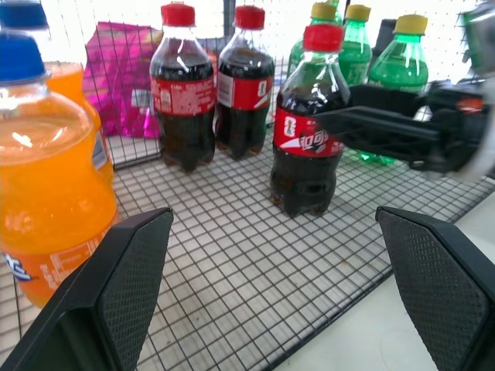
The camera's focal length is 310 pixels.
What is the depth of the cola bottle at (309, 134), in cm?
24.8
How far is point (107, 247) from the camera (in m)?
0.07
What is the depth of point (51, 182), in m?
0.14
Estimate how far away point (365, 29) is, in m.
0.37
